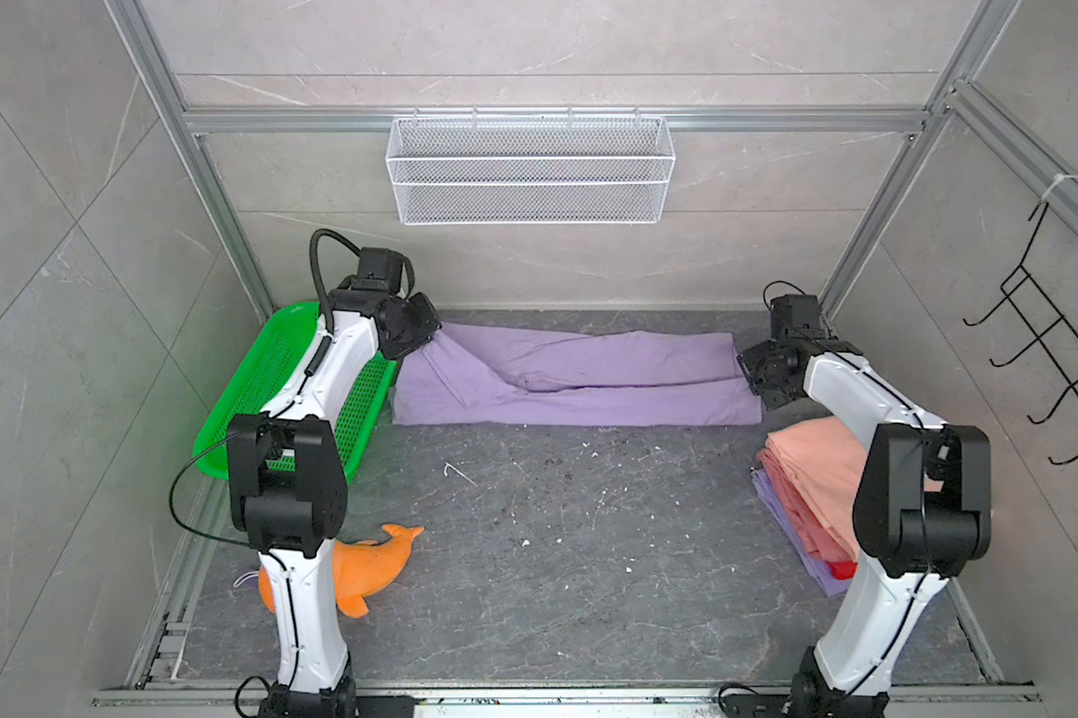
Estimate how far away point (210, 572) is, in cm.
88.8
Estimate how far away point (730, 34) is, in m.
0.851
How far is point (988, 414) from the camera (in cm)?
86.1
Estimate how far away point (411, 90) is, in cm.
90.9
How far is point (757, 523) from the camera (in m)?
0.934
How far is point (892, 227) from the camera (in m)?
1.074
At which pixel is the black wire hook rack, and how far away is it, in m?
(1023, 286), 0.773 m
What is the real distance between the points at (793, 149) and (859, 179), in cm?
15.3
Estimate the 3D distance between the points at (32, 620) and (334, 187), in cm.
74.5
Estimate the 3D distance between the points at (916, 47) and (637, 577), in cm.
88.7
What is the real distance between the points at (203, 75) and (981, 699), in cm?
142.6
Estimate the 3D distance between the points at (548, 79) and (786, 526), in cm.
78.3
